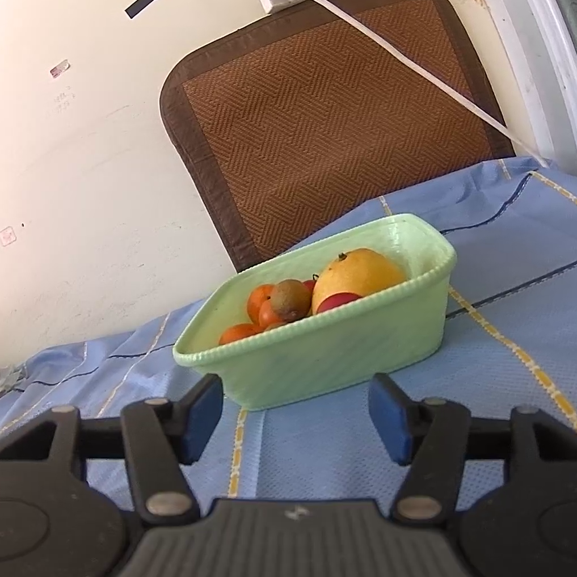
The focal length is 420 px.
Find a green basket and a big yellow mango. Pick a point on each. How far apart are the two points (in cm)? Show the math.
Green basket: pixel (332, 367), depth ≈ 22.2 cm
Big yellow mango: pixel (363, 273), depth ≈ 24.1 cm
Offset across the image ≈ 5.4 cm
Depth offset = 24.1 - 22.2 = 1.9 cm
Total distance = √(offset across the image² + depth offset²) = √(5.4² + 1.9²) = 5.7 cm
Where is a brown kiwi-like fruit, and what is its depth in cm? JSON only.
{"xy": [291, 297], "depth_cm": 26.6}
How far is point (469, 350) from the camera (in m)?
0.215
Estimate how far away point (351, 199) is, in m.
0.497
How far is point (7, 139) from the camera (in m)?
0.487
